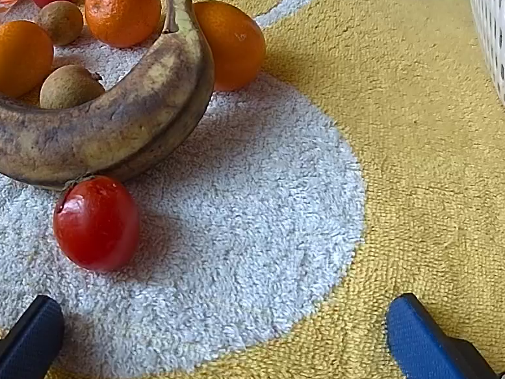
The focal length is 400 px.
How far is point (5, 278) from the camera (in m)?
0.12
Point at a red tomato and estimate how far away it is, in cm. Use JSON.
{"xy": [96, 215], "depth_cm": 10.8}
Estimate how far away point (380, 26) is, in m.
0.19
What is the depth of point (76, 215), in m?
0.11
